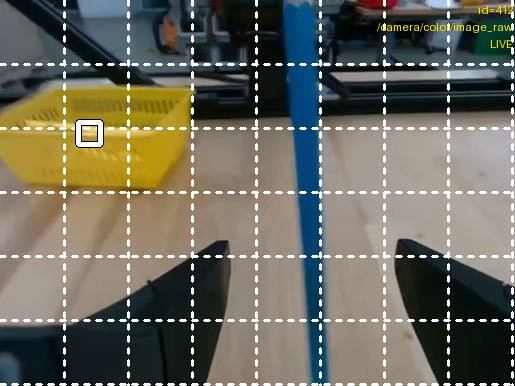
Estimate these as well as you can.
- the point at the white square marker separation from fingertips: 9 inches
